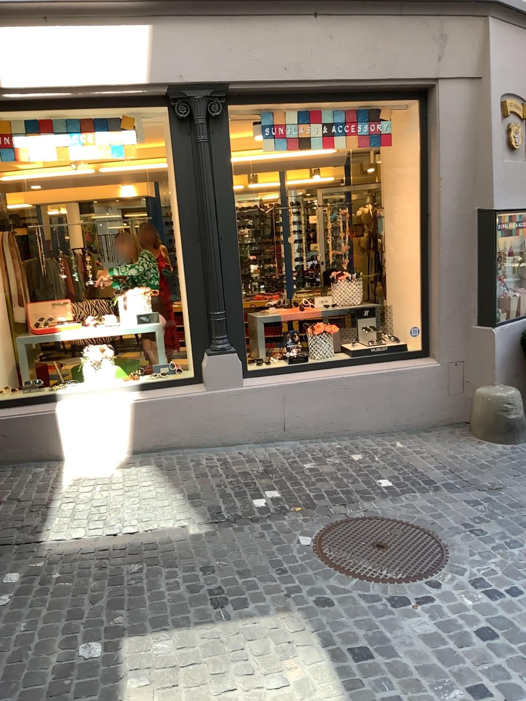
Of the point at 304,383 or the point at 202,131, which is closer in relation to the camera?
the point at 202,131

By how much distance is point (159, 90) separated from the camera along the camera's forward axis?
4.20 meters

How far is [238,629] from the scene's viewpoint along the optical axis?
2502 millimetres

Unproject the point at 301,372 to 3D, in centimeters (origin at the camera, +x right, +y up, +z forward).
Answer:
(32, -20, 496)

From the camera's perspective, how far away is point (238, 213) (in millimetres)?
4922

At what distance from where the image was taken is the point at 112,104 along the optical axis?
4.28 m

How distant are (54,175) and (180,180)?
0.95 m

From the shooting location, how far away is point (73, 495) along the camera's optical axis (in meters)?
3.95

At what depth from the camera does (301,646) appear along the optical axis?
2387 millimetres

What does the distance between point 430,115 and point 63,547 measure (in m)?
4.13

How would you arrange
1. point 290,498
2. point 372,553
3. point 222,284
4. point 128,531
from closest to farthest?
point 372,553
point 128,531
point 290,498
point 222,284

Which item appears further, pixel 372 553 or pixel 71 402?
pixel 71 402

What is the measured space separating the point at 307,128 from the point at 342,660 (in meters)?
3.78

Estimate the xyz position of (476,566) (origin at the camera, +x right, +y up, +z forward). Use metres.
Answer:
(1.09, -1.12, 3.00)

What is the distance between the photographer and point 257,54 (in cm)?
429

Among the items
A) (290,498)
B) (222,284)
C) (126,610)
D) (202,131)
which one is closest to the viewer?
(126,610)

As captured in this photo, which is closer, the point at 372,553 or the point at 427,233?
the point at 372,553

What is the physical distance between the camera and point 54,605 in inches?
107

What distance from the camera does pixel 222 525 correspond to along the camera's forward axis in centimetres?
351

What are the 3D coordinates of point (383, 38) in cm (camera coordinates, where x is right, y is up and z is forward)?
(91, 237, 448)

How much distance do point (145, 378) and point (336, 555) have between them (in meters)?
2.38

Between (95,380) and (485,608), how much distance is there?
3224 millimetres

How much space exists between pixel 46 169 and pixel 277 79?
1.84 meters
